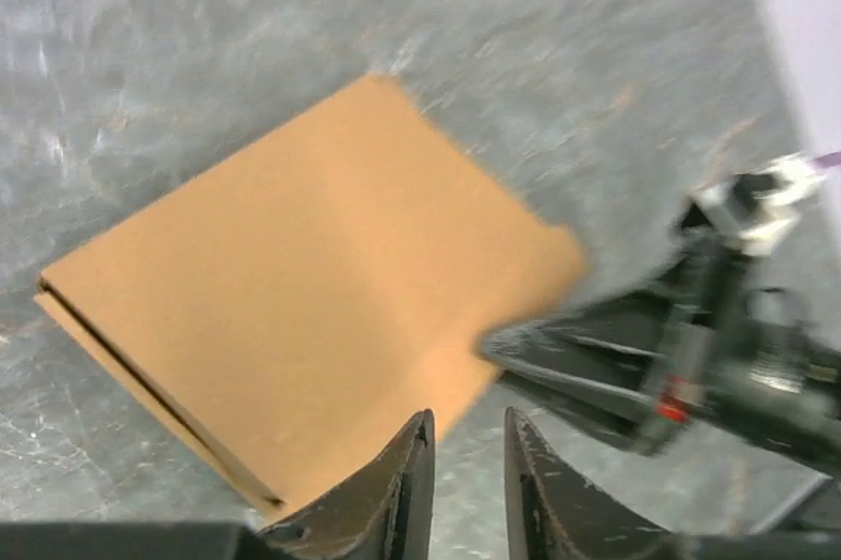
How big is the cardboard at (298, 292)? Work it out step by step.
Actual size ≈ 20.8 cm
Edges: (171, 430), (444, 137)
Size in the image = √((444 - 171)² + (430 - 137)²) = 400 px
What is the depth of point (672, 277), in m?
0.266
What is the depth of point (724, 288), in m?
0.256
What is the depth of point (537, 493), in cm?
9.1
